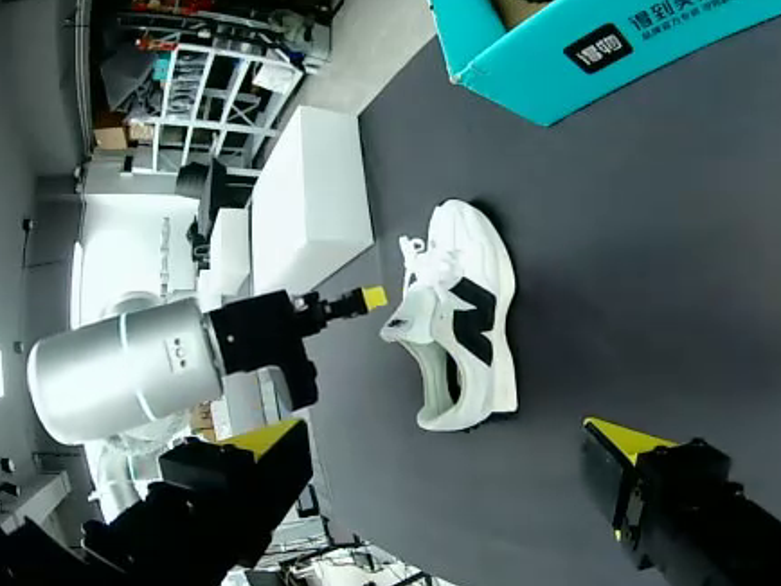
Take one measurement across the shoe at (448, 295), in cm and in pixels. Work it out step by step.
Actual span ≈ 28.4 cm
Opposite edges: (447, 202), (450, 430)
Span in the image = √((450 − 447)² + (430 − 202)²) = 228 px
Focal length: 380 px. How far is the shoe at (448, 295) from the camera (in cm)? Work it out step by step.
Distance = focal length × actual span / span in the image = 380 × 28.4 / 228 = 47.3 cm
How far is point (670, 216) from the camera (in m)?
0.318
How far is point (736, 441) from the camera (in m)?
0.258
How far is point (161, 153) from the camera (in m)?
3.758
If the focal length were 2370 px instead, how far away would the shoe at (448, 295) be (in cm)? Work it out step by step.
Distance = focal length × actual span / span in the image = 2370 × 28.4 / 228 = 295.2 cm
